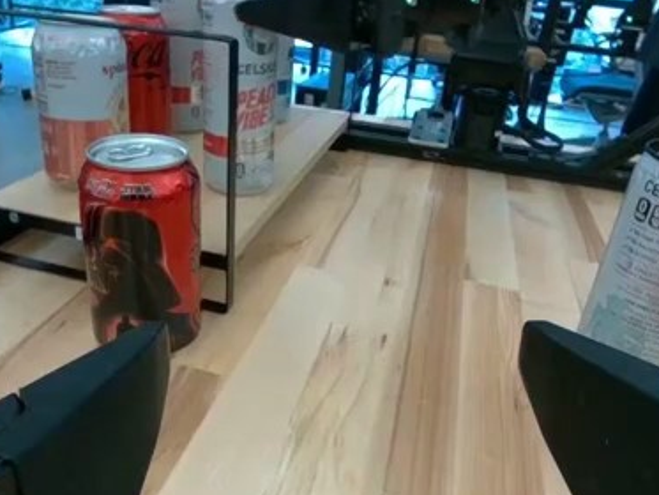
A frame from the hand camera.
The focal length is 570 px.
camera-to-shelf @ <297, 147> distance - 57.9 centimetres
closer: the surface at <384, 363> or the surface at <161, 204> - the surface at <161, 204>
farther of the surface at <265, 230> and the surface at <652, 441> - the surface at <265, 230>
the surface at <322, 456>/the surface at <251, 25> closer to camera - the surface at <322, 456>
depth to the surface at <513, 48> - 64.9 centimetres
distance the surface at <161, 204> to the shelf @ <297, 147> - 31.3 centimetres
